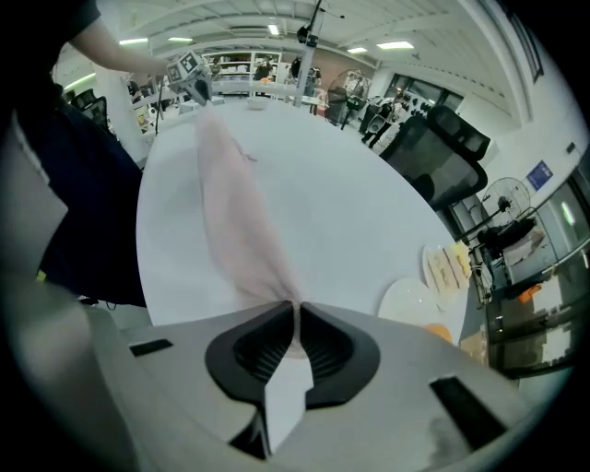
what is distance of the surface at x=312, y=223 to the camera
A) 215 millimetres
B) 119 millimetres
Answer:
A
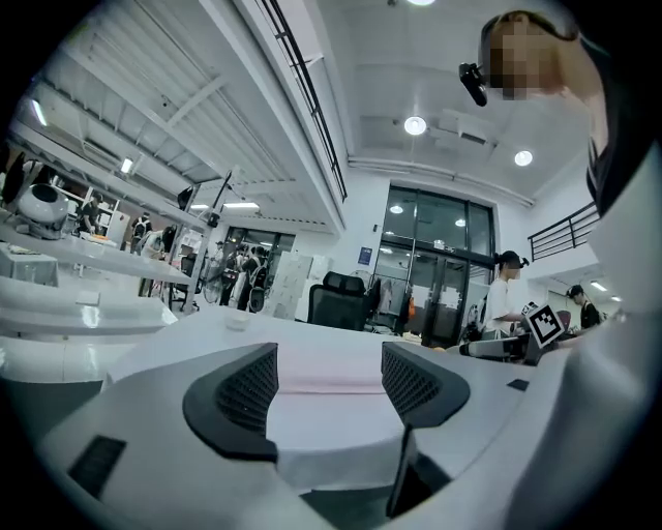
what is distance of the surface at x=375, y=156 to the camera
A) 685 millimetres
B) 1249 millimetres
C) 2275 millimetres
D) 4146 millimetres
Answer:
D
